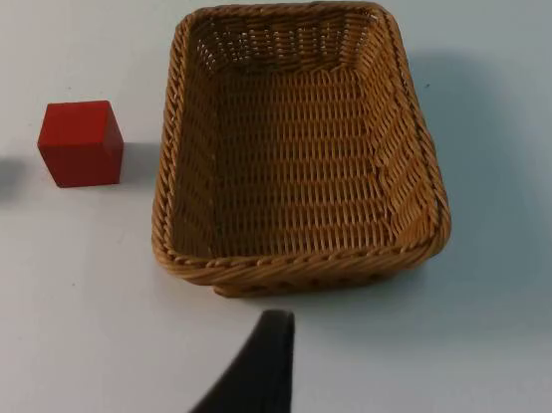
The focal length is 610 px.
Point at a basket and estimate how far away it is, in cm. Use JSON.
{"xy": [300, 144], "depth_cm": 54.7}
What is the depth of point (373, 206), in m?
0.501
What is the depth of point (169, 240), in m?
0.402
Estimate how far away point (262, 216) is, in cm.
49.6
